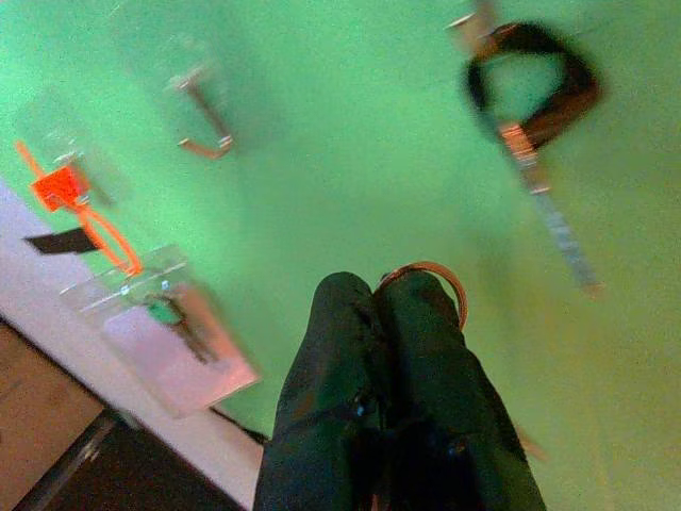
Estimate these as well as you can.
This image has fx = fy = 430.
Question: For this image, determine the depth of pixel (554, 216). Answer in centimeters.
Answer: ~11.2 cm

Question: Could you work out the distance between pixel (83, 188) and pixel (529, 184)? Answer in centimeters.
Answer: ~20.7 cm

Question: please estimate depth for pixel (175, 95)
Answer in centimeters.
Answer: ~14.6 cm

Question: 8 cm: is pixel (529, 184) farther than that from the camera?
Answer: yes

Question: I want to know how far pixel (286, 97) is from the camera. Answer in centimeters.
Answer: ~12.8 cm

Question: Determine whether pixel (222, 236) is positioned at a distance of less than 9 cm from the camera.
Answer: no

